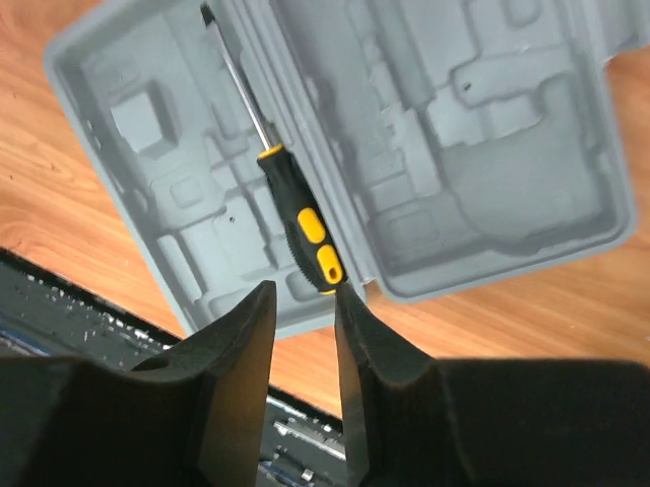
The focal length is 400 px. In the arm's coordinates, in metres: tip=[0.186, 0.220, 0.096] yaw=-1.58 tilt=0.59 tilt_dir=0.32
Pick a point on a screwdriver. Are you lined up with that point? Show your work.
Screwdriver: at (310, 240)
Where the gripper would land: (335, 241)
Error right in the picture ~ -0.013 m
Error up in the picture ~ 0.001 m
Picture right, in the arm's axes = (cos(yaw), sin(yaw)) = (cos(-1.58), sin(-1.58)) = (-0.009, -1.000)
Picture up, in the arm's axes = (-sin(yaw), cos(yaw)) = (1.000, -0.009)
Move = error right * picture right + error up * picture up = -0.013 * (-0.009, -1.000) + 0.001 * (1.000, -0.009) = (0.001, 0.013) m
Target = tip + move = (0.186, 0.220) + (0.001, 0.013) = (0.187, 0.233) m
Distance to move = sqrt(0.001**2 + 0.013**2) = 0.013 m
Lined up (within 0.02 m)? 0.013 < 0.02, so yes
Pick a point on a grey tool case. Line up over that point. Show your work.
Grey tool case: at (450, 131)
Where the gripper would land: (335, 241)
Error right in the picture ~ 0.052 m
Error up in the picture ~ 0.056 m
Picture right, in the arm's axes = (cos(yaw), sin(yaw)) = (cos(-1.58), sin(-1.58)) = (-0.009, -1.000)
Picture up, in the arm's axes = (-sin(yaw), cos(yaw)) = (1.000, -0.009)
Move = error right * picture right + error up * picture up = 0.052 * (-0.009, -1.000) + 0.056 * (1.000, -0.009) = (0.056, -0.053) m
Target = tip + move = (0.186, 0.220) + (0.056, -0.053) = (0.242, 0.167) m
Distance to move = sqrt(0.056**2 + (-0.053)**2) = 0.077 m
Lined up before the move (within 0.02 m)? 0.077 >= 0.02, so no
